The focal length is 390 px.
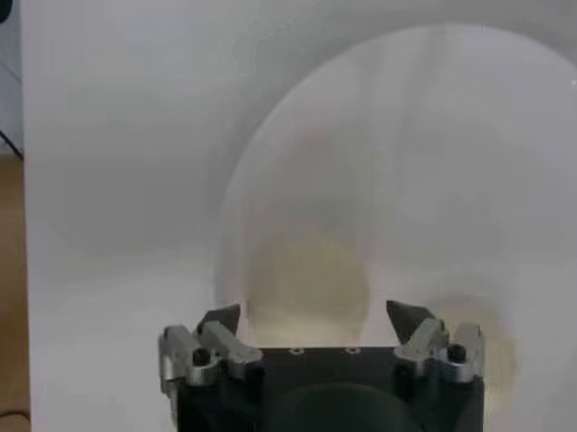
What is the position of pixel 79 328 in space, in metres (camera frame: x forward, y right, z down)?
(0.242, -0.131, 0.070)

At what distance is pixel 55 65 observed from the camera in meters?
0.231

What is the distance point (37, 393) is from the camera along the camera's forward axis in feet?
0.794

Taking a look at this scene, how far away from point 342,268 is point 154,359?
13.5cm

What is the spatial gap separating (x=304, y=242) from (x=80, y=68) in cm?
17.1

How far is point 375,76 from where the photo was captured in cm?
23.0

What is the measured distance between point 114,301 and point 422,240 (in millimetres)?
204

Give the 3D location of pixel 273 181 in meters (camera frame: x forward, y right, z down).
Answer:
(0.238, -0.009, -0.021)

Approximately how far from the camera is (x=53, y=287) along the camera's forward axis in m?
0.239

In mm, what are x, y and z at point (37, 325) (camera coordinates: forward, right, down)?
(239, -155, 68)

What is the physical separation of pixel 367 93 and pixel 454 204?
0.318 ft

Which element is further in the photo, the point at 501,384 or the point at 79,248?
the point at 501,384

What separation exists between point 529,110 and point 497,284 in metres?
0.119

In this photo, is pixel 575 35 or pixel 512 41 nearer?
pixel 512 41

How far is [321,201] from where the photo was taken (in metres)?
0.246

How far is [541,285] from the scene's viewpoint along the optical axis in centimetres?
27.0

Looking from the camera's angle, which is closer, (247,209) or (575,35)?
(247,209)

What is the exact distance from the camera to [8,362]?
98.9 cm

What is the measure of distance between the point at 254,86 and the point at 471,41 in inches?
5.33

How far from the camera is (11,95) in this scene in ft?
2.393

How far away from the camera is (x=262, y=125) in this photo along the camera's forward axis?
0.242m
